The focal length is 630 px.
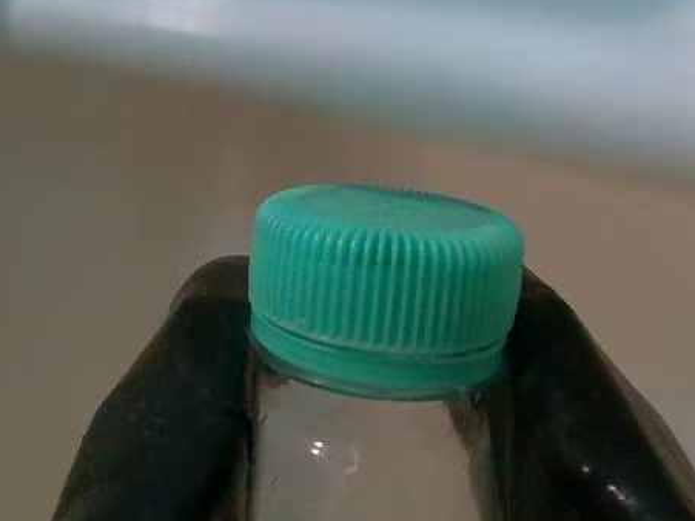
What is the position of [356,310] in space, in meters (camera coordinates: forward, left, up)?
(0.061, -0.001, -0.005)

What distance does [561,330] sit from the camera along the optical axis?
72 millimetres

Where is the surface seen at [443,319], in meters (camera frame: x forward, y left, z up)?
(0.062, -0.009, -0.006)

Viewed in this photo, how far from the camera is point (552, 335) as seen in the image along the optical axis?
0.071 meters

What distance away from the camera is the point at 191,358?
0.064 metres

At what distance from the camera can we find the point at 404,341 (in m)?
0.061

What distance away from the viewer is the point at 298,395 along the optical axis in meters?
0.067

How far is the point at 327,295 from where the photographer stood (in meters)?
0.061

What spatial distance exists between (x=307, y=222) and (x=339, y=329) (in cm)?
1.1

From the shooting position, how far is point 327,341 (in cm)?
6.2

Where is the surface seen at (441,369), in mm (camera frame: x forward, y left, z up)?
(63, -9, -11)

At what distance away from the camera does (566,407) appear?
2.44 inches

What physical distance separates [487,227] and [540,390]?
0.017 metres

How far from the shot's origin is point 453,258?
0.061 metres

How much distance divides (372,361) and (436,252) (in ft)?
0.041
